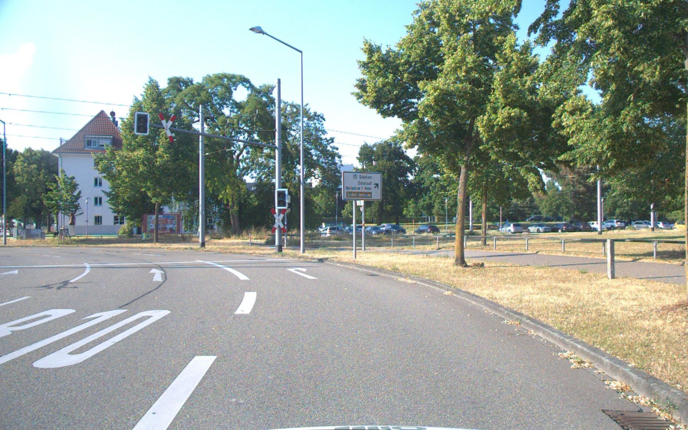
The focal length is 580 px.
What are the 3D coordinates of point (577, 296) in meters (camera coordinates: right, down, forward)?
(4.39, 1.57, 11.17)

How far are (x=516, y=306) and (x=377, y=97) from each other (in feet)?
31.9

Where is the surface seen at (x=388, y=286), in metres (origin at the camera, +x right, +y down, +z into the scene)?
(0.95, 1.74, 14.02)

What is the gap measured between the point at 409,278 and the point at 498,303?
576cm

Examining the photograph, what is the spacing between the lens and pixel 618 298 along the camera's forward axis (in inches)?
427

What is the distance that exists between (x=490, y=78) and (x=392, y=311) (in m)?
10.9

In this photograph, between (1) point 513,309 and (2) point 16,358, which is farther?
(1) point 513,309

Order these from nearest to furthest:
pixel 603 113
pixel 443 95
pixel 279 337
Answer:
pixel 279 337
pixel 603 113
pixel 443 95

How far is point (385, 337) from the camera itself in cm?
772

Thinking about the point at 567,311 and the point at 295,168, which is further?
the point at 295,168

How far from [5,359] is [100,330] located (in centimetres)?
186

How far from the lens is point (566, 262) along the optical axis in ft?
64.1

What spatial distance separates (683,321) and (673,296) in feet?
11.1

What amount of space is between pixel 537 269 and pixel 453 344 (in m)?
10.7

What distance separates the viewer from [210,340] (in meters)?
7.49

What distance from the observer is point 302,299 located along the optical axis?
37.6 feet

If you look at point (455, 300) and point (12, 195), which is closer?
point (455, 300)

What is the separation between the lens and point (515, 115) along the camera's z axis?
51.6ft

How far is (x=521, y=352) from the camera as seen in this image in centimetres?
685

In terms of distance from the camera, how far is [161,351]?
22.5 ft

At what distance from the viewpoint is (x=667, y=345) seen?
259 inches

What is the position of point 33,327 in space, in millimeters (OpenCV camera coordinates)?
(-4638, 1625, 8496)

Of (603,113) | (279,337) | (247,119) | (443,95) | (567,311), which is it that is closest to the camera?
(279,337)
